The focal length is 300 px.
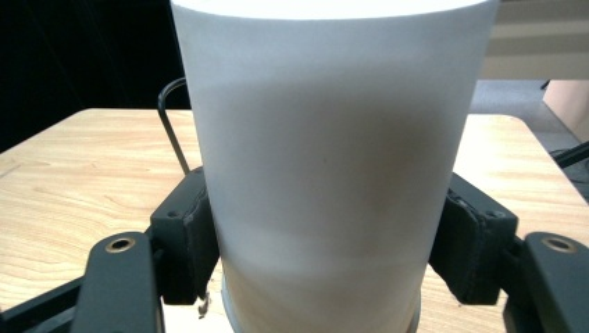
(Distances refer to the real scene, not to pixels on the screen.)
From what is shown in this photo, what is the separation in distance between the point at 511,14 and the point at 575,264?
156.5cm

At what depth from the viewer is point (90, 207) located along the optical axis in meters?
0.36

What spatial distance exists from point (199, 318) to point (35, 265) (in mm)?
190

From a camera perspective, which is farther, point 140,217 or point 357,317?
point 140,217

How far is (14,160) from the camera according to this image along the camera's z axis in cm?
48.0

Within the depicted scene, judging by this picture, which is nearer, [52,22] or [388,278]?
[388,278]

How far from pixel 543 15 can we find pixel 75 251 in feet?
5.43

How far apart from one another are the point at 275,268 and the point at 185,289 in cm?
2.4

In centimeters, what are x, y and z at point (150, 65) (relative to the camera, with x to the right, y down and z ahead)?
(-66.7, -46.9, 140.4)

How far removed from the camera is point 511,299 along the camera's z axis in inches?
2.56

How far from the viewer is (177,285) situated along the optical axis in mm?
71

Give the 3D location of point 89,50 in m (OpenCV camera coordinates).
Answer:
(-0.891, -0.505, 1.308)

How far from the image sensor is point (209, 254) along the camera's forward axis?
0.255 ft

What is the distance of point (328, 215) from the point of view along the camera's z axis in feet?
0.17

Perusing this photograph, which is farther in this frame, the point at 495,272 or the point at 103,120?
the point at 103,120

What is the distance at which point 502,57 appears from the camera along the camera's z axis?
131.2cm

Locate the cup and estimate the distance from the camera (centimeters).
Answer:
[327,172], 4.9 centimeters

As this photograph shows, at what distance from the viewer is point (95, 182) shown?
0.40 metres
